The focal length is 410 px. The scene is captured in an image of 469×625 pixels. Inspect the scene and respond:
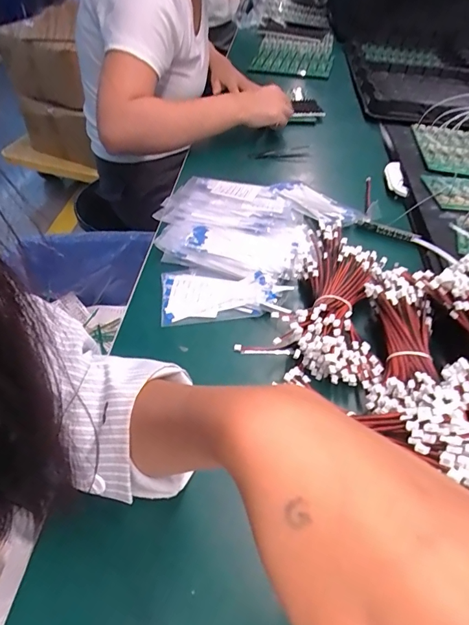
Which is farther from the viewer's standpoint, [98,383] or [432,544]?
[98,383]

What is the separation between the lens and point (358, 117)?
2.590 ft

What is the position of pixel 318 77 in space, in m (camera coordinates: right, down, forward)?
(0.188, -0.527, 0.910)

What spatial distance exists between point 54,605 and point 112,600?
0.038 metres

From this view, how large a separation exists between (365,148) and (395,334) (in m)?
0.473

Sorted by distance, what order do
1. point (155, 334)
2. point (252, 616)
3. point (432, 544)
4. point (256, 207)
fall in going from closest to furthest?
1. point (432, 544)
2. point (252, 616)
3. point (155, 334)
4. point (256, 207)

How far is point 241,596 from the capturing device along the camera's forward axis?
0.909 feet

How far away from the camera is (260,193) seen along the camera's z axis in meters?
0.589

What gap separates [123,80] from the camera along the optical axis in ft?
2.018

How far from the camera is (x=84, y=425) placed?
26.3 cm

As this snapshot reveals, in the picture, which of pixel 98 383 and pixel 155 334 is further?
pixel 155 334

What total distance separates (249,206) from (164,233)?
0.130m

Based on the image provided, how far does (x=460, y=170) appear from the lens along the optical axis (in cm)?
61.2

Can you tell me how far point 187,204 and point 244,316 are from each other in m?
0.201

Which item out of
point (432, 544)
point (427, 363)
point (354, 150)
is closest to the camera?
point (432, 544)

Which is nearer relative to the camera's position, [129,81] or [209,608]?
[209,608]

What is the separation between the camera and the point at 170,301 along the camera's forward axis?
0.456m

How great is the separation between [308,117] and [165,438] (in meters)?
0.722

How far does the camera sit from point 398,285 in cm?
39.2

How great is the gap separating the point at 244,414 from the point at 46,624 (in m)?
0.245

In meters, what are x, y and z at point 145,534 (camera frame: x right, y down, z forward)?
(-0.066, 0.164, 0.300)

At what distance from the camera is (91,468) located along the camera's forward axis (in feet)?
0.831

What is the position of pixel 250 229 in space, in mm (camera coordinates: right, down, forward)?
(20, -107, 521)
